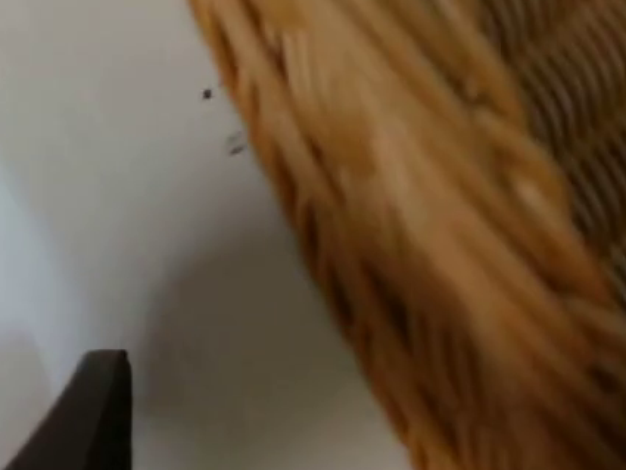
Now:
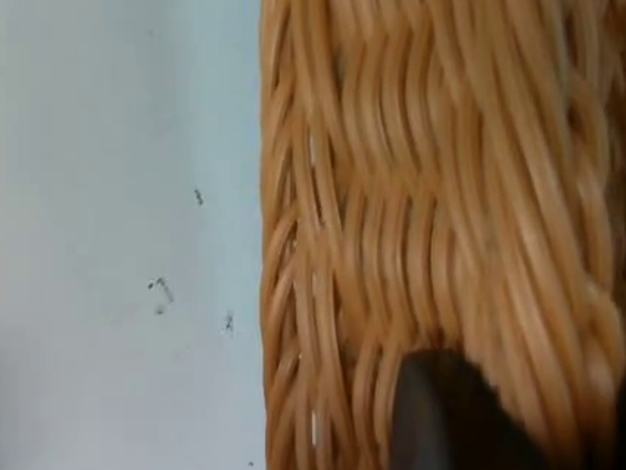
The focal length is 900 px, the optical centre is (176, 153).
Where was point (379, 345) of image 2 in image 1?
moved
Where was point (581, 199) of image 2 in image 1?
moved
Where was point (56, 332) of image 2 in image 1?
[47, 210]
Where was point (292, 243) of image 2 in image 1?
moved
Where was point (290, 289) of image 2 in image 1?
moved
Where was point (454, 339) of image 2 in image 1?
moved
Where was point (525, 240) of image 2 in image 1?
moved
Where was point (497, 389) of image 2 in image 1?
on the gripper
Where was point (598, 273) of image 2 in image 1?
moved
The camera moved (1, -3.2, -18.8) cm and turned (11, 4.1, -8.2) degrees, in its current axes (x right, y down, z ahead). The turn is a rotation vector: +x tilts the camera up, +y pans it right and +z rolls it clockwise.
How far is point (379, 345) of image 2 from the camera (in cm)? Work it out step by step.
Same point in image 1: it moved, so can't triangulate
Depth by eye ≈ 12.7 cm
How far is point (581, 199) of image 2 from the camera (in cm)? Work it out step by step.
Same point in image 1: it moved, so can't triangulate
Depth by eye ≈ 11.0 cm
